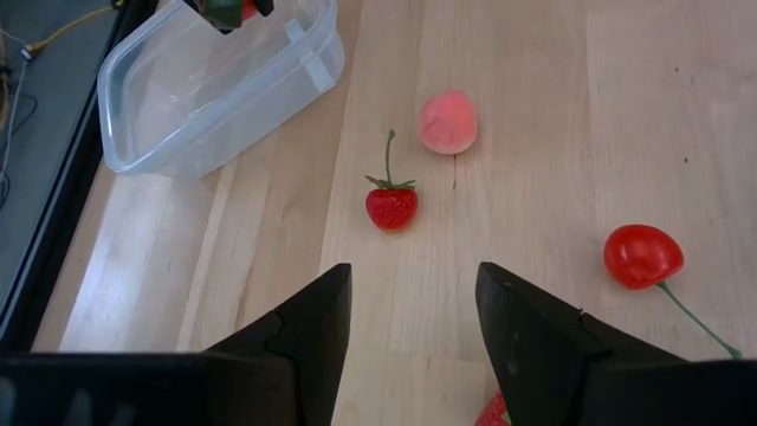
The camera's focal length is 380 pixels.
In the tool frame, what's the up-or-down component of the offset to the pink fruit @ (450, 123) from the tool axis? Answer in inches. Positive means down. -1.3
if the hand moves 7in straight ahead, does it still fall short of the strawberry @ (392, 204)
Write 1 for yes and 0 for no. 0
Is the red cherry @ (642, 255) less than 6in away from the gripper tips or not? Write 1 for yes and 0 for no. 1
How far in front of the tool tip does the pink fruit @ (450, 123) sit along the gripper's pointing direction, ignoring sideways offset? Answer in inches. 3.9
Looking at this frame, should the TCP go left to align with the pink fruit @ (450, 123)? Write 1 for yes and 0 for no. 0
Is the strawberry @ (392, 204) left or right of the gripper, and by how much? Answer in inches. Count right as positive. -0.2
